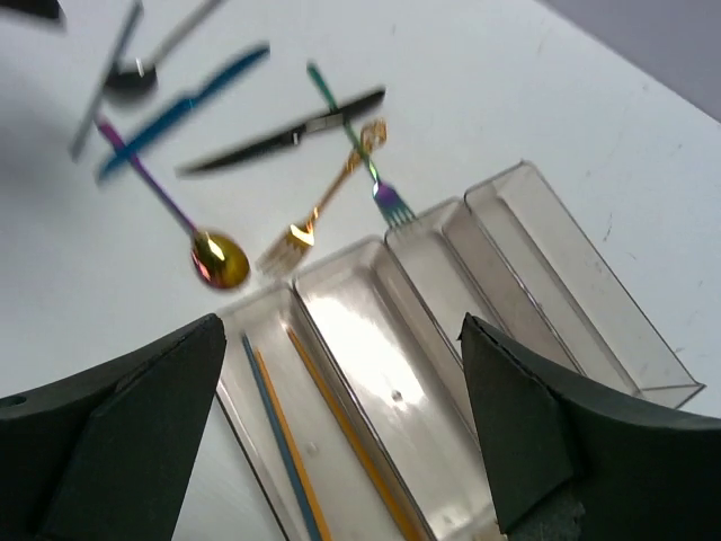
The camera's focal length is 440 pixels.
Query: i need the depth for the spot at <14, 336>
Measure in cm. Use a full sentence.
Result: The spot at <14, 336> sits 33.6 cm from the camera.
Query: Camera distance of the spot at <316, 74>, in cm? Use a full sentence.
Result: From the lens, the spot at <316, 74> is about 45.1 cm away.
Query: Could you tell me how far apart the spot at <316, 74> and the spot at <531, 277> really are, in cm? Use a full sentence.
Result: The distance of the spot at <316, 74> from the spot at <531, 277> is about 29.5 cm.
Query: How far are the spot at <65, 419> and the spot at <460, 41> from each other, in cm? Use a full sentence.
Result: The Euclidean distance from the spot at <65, 419> to the spot at <460, 41> measures 53.8 cm.
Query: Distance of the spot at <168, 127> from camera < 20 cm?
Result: No.
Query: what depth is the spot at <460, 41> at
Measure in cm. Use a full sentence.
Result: The camera's distance to the spot at <460, 41> comes out to 49.4 cm.
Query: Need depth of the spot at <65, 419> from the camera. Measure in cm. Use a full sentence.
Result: The camera is separated from the spot at <65, 419> by 6.9 cm.
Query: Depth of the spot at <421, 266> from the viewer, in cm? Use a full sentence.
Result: From the look of it, the spot at <421, 266> is 40.2 cm from the camera.
